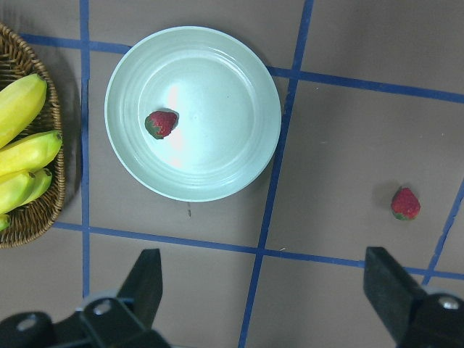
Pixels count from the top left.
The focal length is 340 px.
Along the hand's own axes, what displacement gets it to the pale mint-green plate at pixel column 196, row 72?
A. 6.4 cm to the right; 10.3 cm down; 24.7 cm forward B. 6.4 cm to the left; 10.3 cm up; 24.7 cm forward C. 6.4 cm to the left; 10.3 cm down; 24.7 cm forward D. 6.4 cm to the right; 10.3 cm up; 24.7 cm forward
B. 6.4 cm to the left; 10.3 cm up; 24.7 cm forward
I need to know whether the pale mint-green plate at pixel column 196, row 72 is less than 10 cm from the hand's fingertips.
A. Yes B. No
B. No
